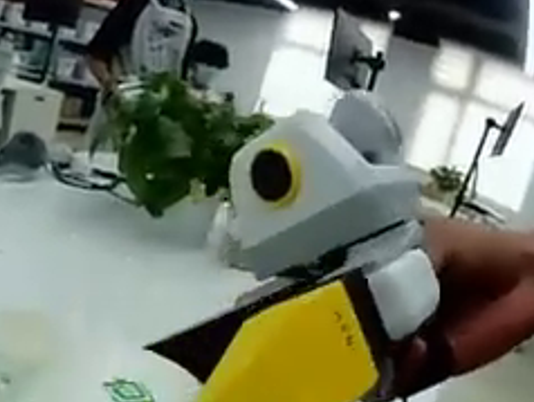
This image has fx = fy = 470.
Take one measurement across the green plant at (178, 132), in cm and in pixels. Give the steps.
Actual size ≈ 23.1 cm
Edge pixels: (134, 197), (203, 97)
Size in pixels = √((203 − 134)² + (197 − 97)²) = 121 px
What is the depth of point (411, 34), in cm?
510.6
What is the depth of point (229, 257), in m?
0.920
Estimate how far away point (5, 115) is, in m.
3.016
